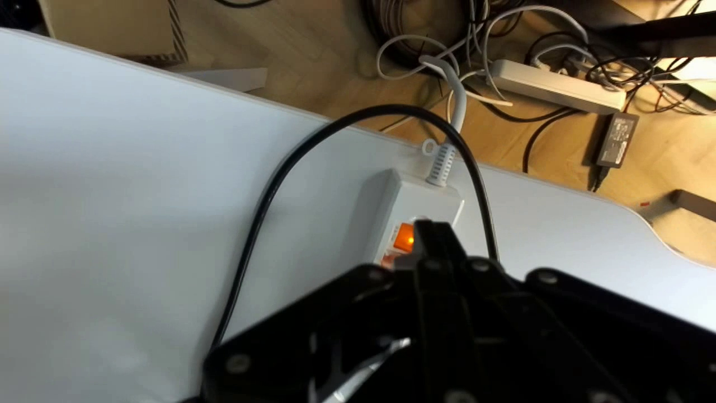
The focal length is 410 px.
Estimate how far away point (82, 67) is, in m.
0.286
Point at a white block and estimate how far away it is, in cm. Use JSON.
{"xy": [556, 87], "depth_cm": 94.2}
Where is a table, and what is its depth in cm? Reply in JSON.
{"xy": [112, 168], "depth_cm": 30.9}
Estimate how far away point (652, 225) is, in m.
1.136
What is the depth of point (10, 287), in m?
0.338
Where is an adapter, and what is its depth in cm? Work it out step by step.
Position in the image: (618, 140)
Endpoints: (605, 169), (626, 113)
Size in pixels = sqrt((626 - 605)^2 + (169 - 113)^2) = 60 px
Real size: about 14.4 cm
Distance from the camera = focal length * real size / size in pixels = 410 * 14.4 / 60 = 98.4 cm
